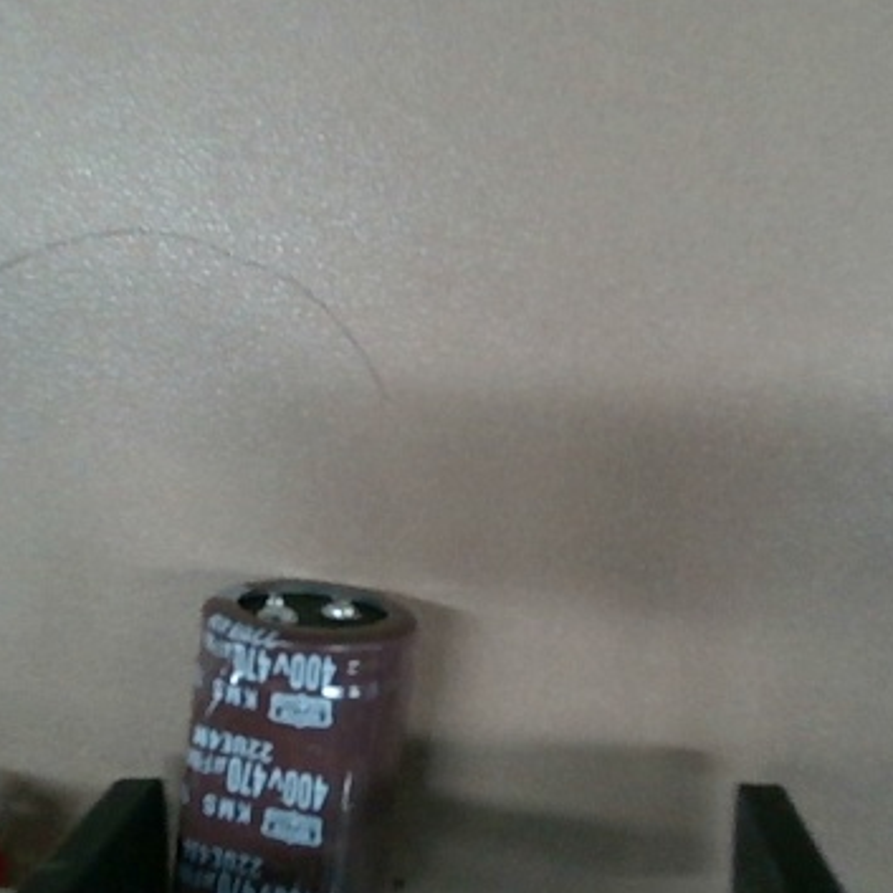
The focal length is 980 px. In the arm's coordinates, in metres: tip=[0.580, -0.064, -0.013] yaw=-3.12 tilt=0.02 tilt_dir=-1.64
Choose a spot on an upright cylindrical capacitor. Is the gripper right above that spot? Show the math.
Upright cylindrical capacitor: pixel (284, 815)
Going straight down, the gripper lands at: (450, 839)
Offset right in the image: about -0.019 m
Offset up in the image: about 0.019 m
Image right, in the arm's axes = (cos(yaw), sin(yaw)) = (cos(-3.12), sin(-3.12)) = (-1.000, -0.022)
Image up, in the arm's axes = (-sin(yaw), cos(yaw)) = (0.022, -1.000)
Move = offset right * image right + offset up * image up = -0.019 * (-1.000, -0.022) + 0.019 * (0.022, -1.000) = (0.019, -0.019) m
Goal = tip + move = (0.580, -0.064) + (0.019, -0.019) = (0.599, -0.083) m
Distance to move = sqrt(0.019^2 + (-0.019)^2) = 0.027 m
Lined up (within 0.02 m)? 0.027 >= 0.02, so no
